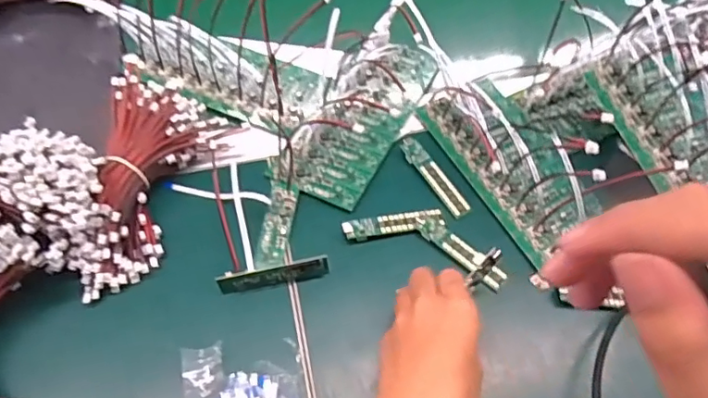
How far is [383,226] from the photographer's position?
440 millimetres

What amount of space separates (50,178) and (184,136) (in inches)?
4.16

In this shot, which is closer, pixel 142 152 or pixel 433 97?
pixel 142 152

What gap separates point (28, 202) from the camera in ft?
1.267

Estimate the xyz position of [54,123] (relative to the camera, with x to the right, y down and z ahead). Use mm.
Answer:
(-268, -67, 498)

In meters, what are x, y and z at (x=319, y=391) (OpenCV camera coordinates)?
(-0.024, 0.135, 0.376)

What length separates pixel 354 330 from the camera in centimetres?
40.1

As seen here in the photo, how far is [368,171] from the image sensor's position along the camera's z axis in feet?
1.536

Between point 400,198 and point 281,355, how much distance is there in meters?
0.163

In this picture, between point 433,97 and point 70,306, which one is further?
point 433,97

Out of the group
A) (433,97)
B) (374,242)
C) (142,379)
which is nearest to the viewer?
(142,379)

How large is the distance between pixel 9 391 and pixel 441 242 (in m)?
0.326

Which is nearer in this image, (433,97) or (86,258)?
(86,258)

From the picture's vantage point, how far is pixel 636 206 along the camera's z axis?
142mm

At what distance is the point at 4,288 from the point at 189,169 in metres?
0.165

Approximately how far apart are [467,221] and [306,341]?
0.162m

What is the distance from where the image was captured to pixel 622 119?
0.429m

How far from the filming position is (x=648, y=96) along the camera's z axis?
0.433 metres

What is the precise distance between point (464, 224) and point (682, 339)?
12.32 inches

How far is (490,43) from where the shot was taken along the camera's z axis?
907 millimetres

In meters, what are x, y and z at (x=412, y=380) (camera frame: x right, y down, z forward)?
(0.033, 0.102, 0.301)

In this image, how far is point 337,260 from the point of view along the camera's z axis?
1.410 ft

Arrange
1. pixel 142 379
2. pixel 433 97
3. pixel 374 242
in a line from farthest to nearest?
pixel 433 97
pixel 374 242
pixel 142 379
